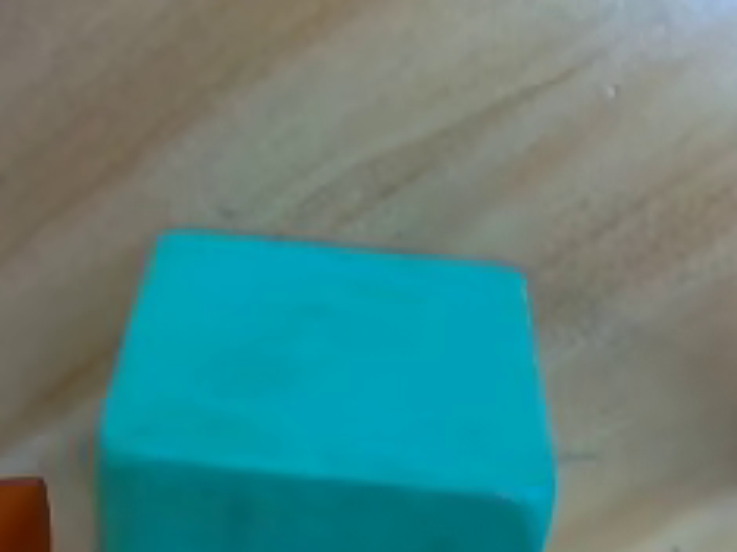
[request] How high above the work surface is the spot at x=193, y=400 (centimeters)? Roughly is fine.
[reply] 3
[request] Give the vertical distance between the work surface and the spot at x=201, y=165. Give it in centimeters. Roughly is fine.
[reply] 0
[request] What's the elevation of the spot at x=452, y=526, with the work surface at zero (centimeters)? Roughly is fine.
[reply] 4
